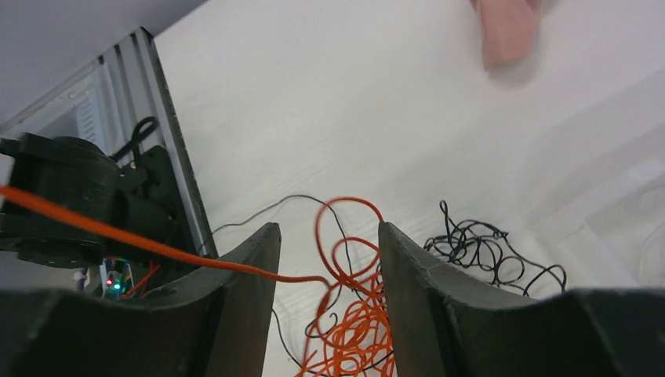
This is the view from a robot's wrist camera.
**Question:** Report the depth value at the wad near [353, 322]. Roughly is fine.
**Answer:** 26 cm

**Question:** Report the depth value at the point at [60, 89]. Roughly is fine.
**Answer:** 49 cm

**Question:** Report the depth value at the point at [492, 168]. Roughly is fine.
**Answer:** 27 cm

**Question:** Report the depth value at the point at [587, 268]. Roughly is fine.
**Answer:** 23 cm

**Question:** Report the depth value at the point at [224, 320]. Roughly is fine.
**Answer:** 7 cm

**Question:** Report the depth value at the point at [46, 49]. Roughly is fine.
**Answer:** 45 cm

